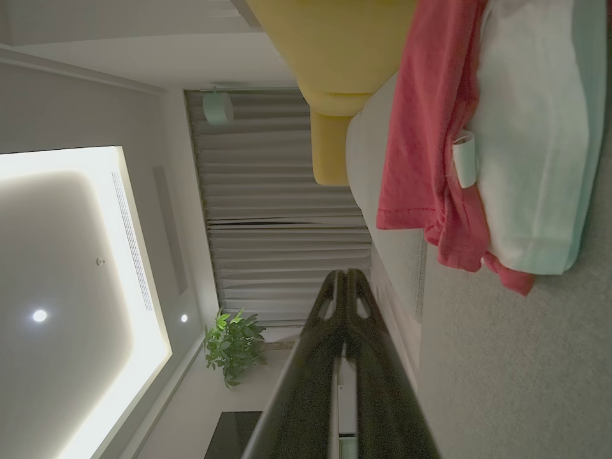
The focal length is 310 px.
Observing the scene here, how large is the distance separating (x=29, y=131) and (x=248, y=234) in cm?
220.6

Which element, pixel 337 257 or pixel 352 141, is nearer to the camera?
pixel 352 141

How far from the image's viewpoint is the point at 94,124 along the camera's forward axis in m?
2.64

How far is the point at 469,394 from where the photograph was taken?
0.24 meters

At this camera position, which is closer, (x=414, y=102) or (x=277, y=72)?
(x=414, y=102)

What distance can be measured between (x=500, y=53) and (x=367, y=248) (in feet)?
12.43

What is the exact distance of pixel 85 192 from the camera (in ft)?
8.03

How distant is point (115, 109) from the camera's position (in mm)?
2860

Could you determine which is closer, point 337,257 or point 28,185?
point 28,185

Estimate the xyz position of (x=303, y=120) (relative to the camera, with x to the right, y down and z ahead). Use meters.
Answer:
(-0.020, -1.183, 3.537)

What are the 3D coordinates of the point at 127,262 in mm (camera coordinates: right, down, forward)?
(-1510, 287, 2835)

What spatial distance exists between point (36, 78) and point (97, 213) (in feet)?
3.02

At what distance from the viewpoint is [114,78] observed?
2.72 metres

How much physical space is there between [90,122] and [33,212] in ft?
3.00

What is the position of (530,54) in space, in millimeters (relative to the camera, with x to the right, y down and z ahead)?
(96, -76, 127)

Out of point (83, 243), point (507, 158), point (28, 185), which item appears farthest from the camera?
point (83, 243)

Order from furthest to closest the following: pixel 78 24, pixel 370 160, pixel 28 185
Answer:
pixel 28 185 → pixel 78 24 → pixel 370 160

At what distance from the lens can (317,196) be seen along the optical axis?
3.76m

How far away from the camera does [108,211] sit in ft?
8.68

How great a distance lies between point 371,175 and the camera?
1.01 meters

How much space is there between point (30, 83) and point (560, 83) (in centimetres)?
282.3

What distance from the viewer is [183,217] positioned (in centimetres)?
379.5

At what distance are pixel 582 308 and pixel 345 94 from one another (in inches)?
60.28
